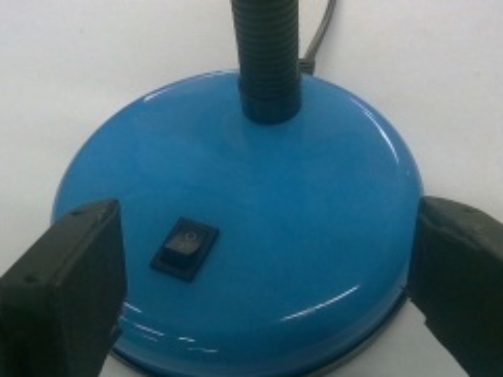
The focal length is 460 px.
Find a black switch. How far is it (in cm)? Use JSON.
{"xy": [178, 259], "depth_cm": 14.4}
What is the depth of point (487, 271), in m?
0.08
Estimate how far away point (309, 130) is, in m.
0.18
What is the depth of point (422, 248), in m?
0.10
